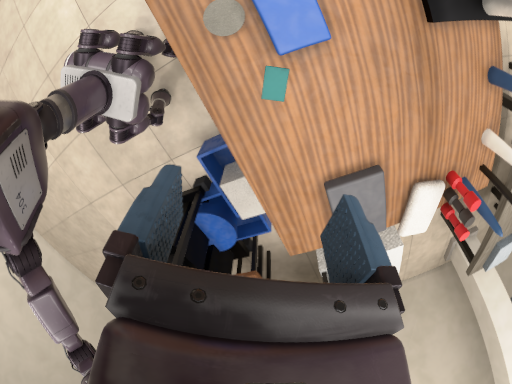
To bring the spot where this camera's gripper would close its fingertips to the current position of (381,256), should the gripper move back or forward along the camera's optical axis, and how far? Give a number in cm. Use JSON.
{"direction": "back", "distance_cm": 4.2}

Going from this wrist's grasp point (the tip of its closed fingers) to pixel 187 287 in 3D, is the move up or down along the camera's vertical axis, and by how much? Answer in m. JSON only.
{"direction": "down", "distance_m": 0.019}

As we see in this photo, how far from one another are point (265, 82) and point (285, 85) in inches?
2.01

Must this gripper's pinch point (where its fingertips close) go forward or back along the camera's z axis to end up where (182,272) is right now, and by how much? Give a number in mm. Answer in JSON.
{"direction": "back", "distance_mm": 70}

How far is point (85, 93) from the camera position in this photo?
0.568 metres

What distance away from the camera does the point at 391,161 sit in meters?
0.647

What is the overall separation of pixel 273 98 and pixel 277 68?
8.1cm

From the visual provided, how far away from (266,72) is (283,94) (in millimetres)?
72

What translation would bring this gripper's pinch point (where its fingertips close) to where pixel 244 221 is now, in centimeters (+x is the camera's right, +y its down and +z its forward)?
(-10.0, 24.3, 178.0)

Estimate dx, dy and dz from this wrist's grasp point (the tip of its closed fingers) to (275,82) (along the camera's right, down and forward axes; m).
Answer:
(0.047, -0.283, 0.389)

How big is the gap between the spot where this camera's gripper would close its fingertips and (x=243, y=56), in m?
0.490

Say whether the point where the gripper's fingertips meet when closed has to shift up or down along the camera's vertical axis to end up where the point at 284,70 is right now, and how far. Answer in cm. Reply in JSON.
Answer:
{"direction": "up", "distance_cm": 30.7}

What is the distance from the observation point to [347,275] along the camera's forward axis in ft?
0.334

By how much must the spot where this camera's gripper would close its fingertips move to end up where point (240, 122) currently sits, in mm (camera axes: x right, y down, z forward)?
(-44, -198, 466)

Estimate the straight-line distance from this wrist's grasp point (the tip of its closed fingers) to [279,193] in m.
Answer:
0.621

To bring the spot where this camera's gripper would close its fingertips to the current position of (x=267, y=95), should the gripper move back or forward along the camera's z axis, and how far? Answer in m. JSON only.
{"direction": "forward", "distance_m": 0.412}

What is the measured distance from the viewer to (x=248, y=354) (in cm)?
4.6

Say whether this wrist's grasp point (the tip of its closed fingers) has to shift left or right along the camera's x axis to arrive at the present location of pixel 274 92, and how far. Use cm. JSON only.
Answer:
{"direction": "right", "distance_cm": 4.5}

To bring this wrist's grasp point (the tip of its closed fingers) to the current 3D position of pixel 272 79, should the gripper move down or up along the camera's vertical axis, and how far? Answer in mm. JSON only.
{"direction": "up", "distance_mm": 289}

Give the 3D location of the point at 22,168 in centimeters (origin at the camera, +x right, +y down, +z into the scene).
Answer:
(-52.0, -5.2, 30.8)
